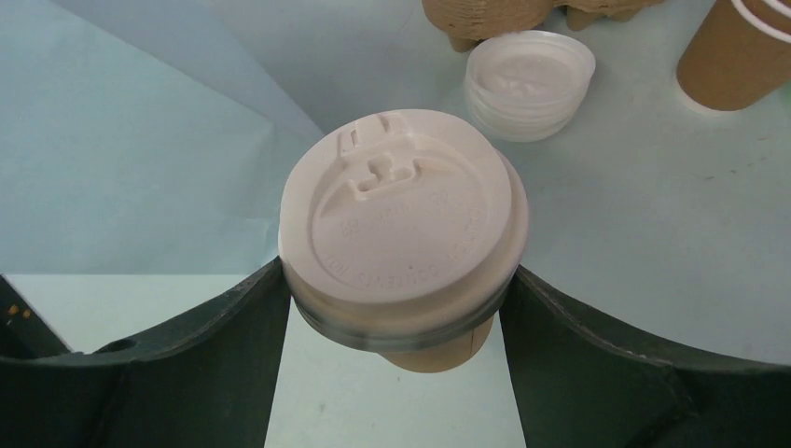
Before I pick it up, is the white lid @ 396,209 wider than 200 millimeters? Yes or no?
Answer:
No
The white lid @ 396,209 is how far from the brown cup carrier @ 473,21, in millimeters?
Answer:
Best guess: 242 millimeters.
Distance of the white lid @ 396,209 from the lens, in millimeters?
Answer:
The camera is 130 millimeters from the white lid @ 396,209.
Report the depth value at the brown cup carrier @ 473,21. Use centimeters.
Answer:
Maybe 30.9 centimeters.
